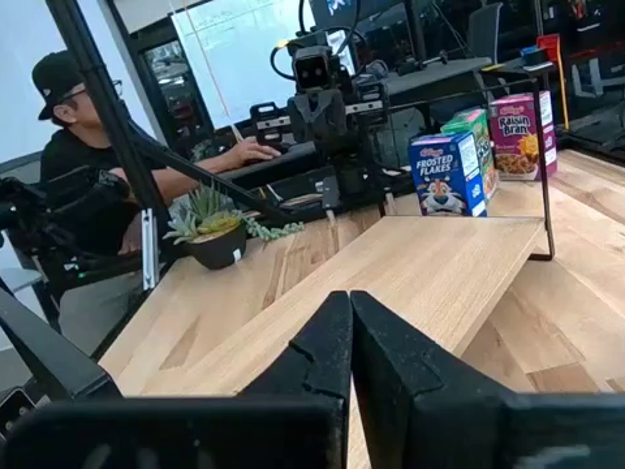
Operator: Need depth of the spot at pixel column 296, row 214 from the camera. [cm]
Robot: 77.0 centimeters
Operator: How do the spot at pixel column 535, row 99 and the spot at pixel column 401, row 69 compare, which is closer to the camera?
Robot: The spot at pixel column 535, row 99
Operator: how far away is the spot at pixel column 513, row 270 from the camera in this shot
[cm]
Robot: 36.2 centimeters
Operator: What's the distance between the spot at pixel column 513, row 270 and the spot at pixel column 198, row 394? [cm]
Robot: 28.0 centimeters
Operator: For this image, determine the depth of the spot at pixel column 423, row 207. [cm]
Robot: 57.6 centimeters
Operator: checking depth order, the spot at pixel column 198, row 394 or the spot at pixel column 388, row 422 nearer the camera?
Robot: The spot at pixel column 388, row 422
